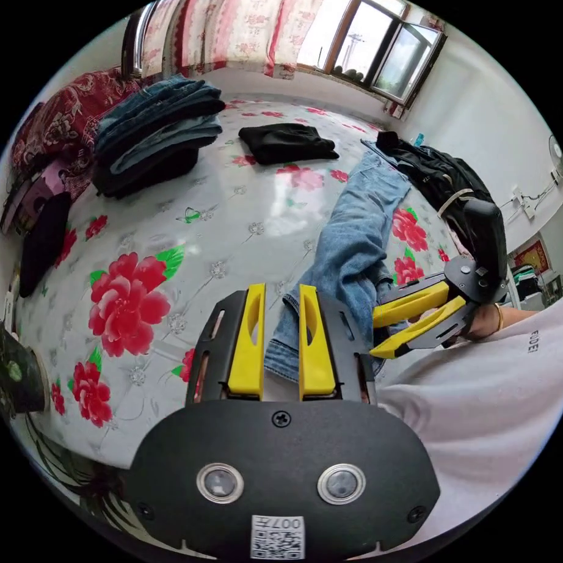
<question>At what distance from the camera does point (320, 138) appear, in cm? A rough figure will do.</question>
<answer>It's about 52 cm away.</answer>
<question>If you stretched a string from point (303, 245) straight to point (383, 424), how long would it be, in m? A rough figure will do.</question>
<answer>Straight line: 0.35 m.</answer>
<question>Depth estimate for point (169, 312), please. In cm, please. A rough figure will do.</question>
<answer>26 cm.</answer>
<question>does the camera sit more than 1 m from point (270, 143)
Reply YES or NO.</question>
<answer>NO</answer>
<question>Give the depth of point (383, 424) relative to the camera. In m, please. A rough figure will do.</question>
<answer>Estimated at 0.04 m.</answer>
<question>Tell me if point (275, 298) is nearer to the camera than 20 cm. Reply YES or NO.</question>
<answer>NO</answer>
